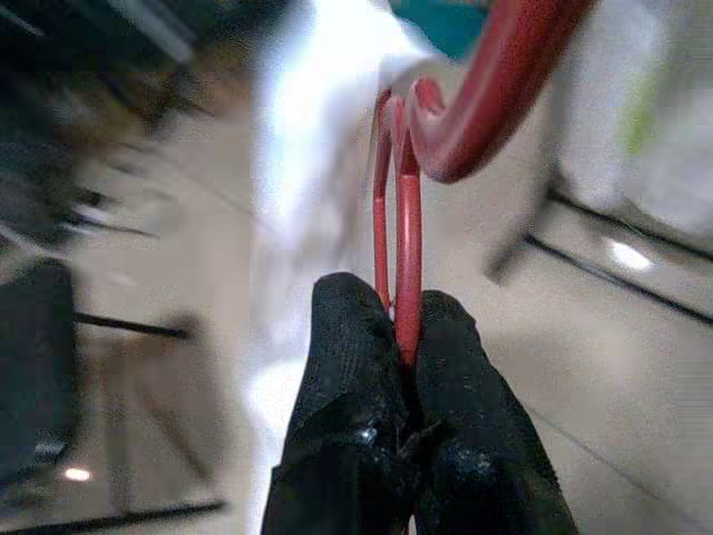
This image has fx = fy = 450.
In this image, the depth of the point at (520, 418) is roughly 6 centimeters.
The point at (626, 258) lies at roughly 91 centimeters from the camera.
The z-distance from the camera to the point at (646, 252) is 90 centimeters.
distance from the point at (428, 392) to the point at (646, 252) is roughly 102 centimeters
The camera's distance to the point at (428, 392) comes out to 6 centimeters.
